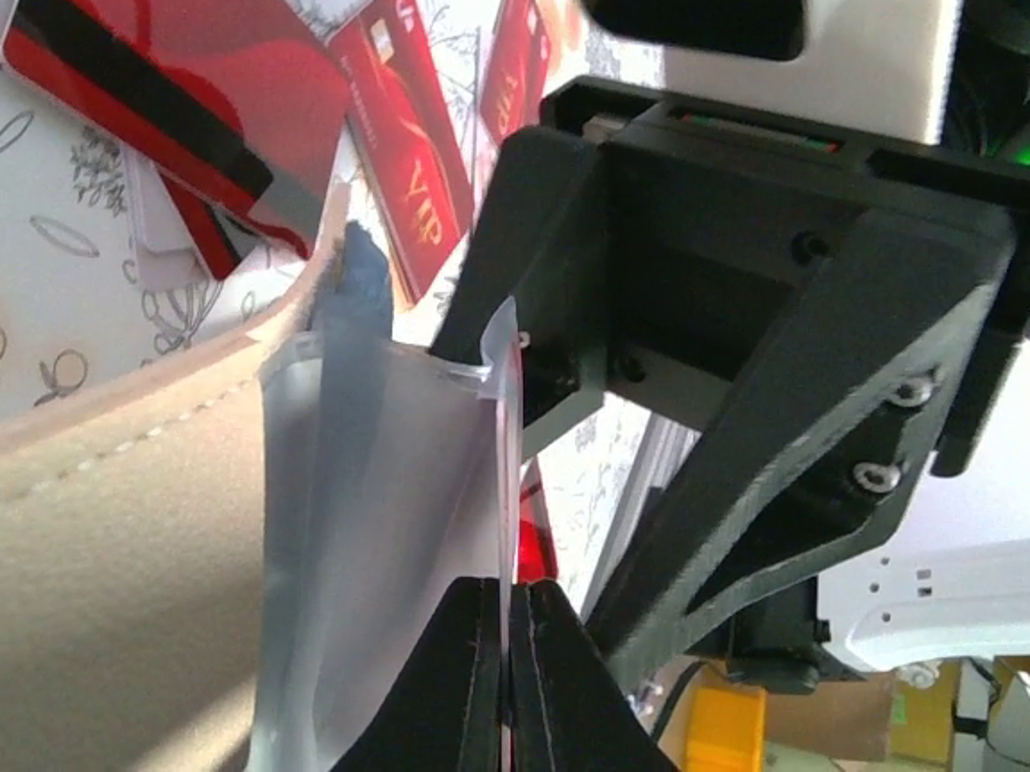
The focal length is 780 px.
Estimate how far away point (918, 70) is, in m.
0.125
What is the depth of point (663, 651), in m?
0.110
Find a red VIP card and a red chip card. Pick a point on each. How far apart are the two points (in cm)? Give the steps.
Red VIP card: pixel (402, 122), depth: about 23.7 cm
Red chip card: pixel (158, 36), depth: about 14.6 cm
Gap across the image: about 3.7 cm
Depth gap = 23.7 - 14.6 = 9.1 cm
Distance = sqrt(gap across the image^2 + depth gap^2) = sqrt(3.7^2 + 9.1^2) = 9.8 cm
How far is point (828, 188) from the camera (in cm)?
12.4
